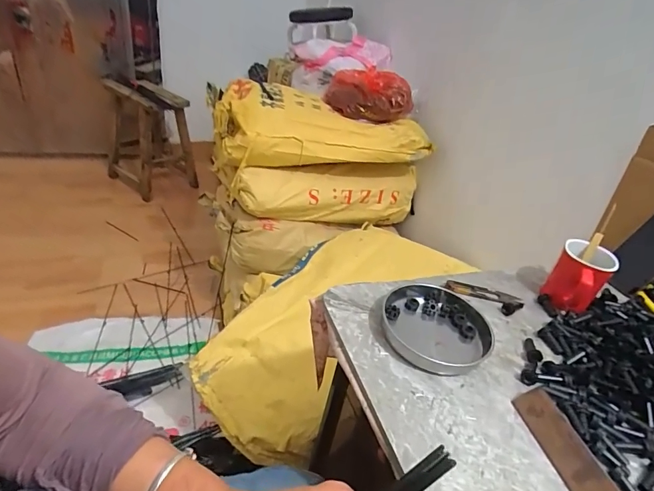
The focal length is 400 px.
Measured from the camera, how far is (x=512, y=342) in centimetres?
55.0

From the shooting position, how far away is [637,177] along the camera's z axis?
0.750 meters

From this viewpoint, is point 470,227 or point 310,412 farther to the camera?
point 470,227

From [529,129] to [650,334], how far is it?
557 mm

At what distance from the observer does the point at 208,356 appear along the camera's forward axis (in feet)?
3.364

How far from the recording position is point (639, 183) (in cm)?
74.5

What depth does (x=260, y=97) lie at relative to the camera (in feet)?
4.153

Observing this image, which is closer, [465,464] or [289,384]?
[465,464]

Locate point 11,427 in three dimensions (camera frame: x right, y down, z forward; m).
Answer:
(-0.236, 0.136, 0.298)

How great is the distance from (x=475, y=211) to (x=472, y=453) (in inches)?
39.87

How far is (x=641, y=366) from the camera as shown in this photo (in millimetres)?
503

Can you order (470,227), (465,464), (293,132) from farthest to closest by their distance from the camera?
1. (470,227)
2. (293,132)
3. (465,464)

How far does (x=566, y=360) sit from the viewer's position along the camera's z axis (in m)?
0.525

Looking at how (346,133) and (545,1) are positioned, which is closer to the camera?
(545,1)

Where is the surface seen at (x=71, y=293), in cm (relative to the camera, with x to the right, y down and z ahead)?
(-108.1, 20.4, 168.4)

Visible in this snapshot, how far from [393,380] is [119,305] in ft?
5.003

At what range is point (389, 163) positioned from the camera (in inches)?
50.58

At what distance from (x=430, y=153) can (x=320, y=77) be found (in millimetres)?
577

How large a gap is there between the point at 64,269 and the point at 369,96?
4.992ft

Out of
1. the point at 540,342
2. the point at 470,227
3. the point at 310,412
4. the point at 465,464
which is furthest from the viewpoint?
the point at 470,227

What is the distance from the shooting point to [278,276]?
4.228ft

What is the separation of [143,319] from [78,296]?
0.330m

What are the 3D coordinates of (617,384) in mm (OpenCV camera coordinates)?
(347, 167, 476)
